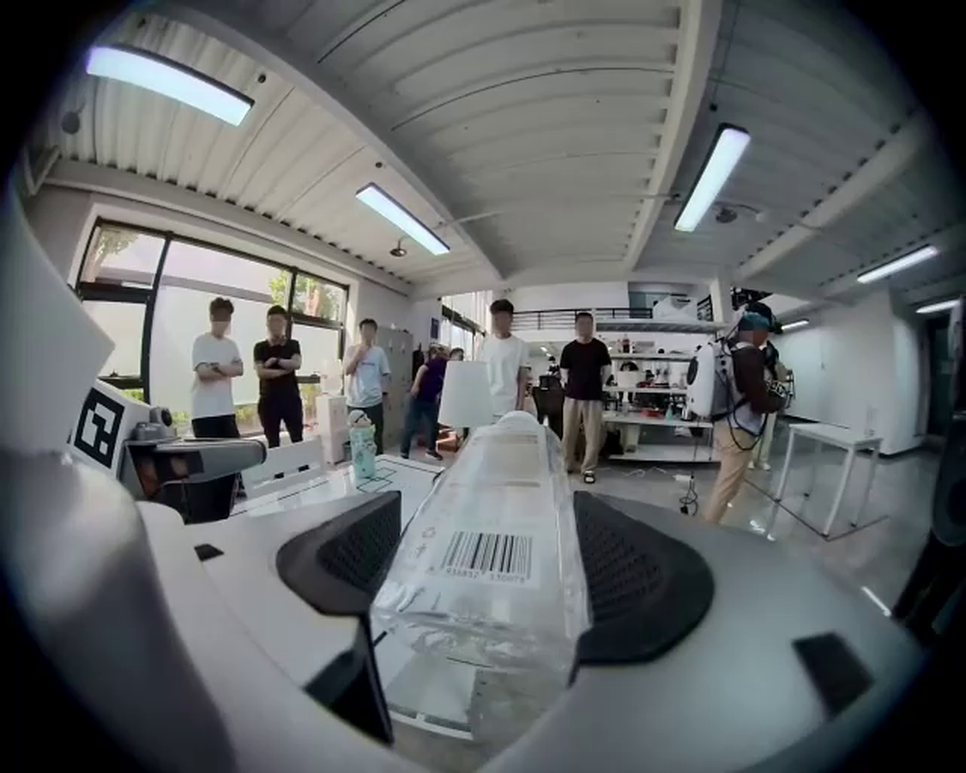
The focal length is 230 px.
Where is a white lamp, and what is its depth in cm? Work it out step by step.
Pixel: (468, 403)
Endpoints: (465, 361), (465, 426)
Apparent size = 426 − 361 = 65 px
Physical size ≈ 17.5 cm
Distance from the camera = focal length × physical size / apparent size = 230 × 17.5 / 65 = 61.9 cm
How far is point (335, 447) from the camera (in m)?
2.471
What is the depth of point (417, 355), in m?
3.999
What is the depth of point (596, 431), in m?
2.314
